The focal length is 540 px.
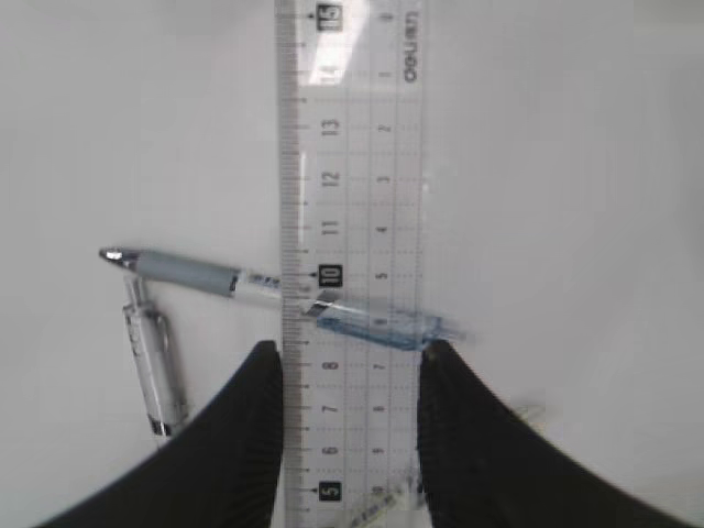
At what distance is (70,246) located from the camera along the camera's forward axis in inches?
8.82

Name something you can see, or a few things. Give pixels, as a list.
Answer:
- clear ruler (353, 165)

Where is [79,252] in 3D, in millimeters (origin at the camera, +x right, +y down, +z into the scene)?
(-113, 4, 224)

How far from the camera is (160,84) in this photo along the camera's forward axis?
224 millimetres

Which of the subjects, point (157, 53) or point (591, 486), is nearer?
point (591, 486)

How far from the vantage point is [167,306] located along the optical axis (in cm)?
22.4

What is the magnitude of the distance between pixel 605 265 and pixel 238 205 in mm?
155

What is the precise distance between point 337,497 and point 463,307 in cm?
11.4

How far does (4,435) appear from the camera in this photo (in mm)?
223

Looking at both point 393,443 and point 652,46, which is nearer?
point 393,443

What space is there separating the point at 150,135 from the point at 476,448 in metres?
0.193

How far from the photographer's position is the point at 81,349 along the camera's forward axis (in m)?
0.224

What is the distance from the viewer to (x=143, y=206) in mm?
224

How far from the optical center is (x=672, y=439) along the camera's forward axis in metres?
0.225

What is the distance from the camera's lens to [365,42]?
0.109m

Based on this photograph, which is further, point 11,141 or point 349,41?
point 11,141

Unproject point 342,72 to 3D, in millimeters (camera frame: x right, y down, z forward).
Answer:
(-2, -35, 109)

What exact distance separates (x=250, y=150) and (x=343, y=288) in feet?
0.404
